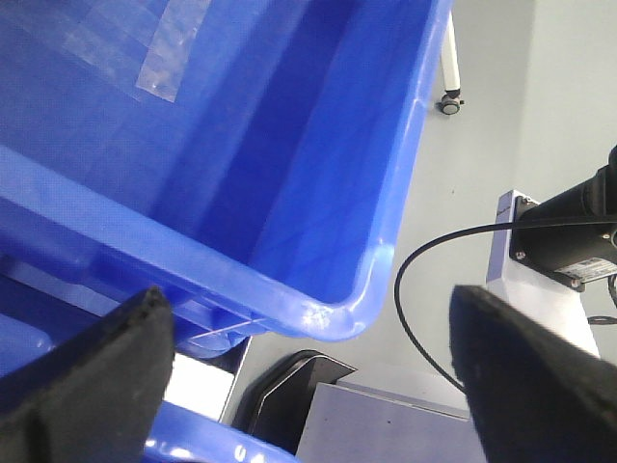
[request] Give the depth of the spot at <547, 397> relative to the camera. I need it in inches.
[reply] 3.5
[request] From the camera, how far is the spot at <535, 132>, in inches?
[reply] 55.6
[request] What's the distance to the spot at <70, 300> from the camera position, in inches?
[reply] 10.4
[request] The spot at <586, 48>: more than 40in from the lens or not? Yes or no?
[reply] Yes
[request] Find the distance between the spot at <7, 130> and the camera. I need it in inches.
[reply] 11.5
